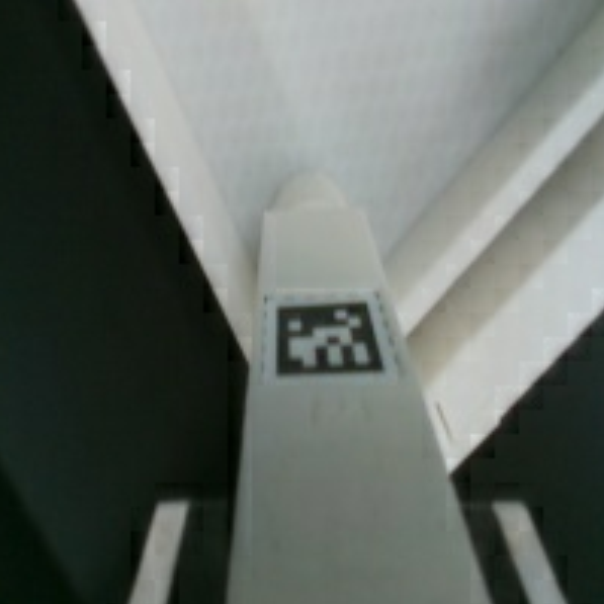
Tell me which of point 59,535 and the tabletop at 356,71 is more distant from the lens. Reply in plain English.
Of point 59,535 and the tabletop at 356,71, the more remote from the camera is point 59,535.

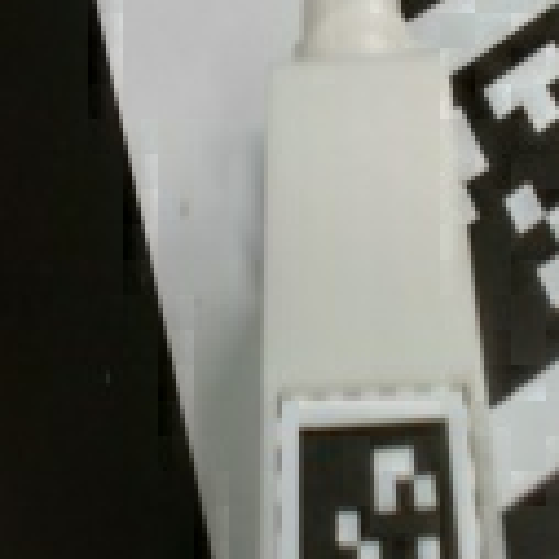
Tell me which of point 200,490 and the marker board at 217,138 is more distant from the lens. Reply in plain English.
Of point 200,490 and the marker board at 217,138, the more remote from the camera is the marker board at 217,138.

